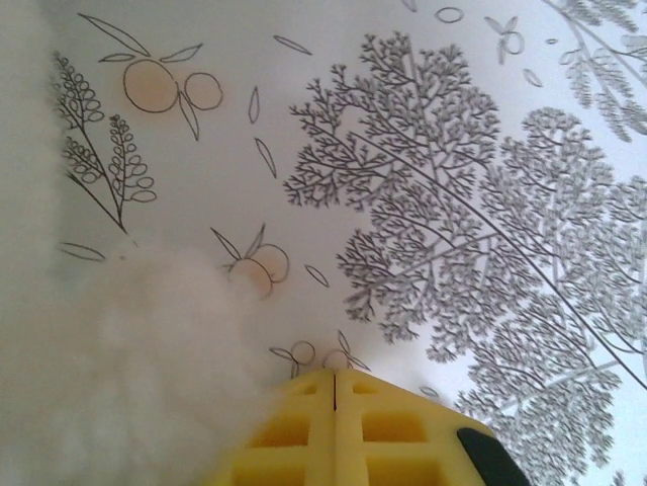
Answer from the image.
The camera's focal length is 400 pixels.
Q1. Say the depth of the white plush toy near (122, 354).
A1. I'd estimate 8.8 centimeters.

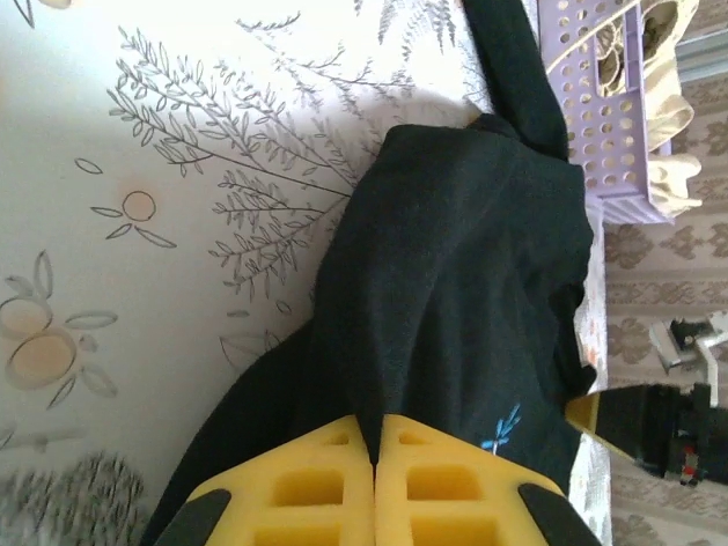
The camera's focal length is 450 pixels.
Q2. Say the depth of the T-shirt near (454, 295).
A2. I'd estimate 22.0 centimeters.

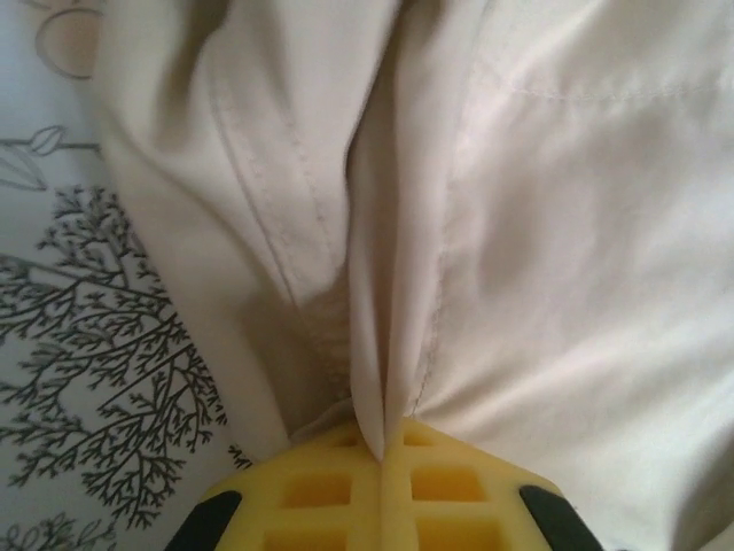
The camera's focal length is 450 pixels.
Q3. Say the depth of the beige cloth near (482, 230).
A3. I'd estimate 9.9 centimeters.

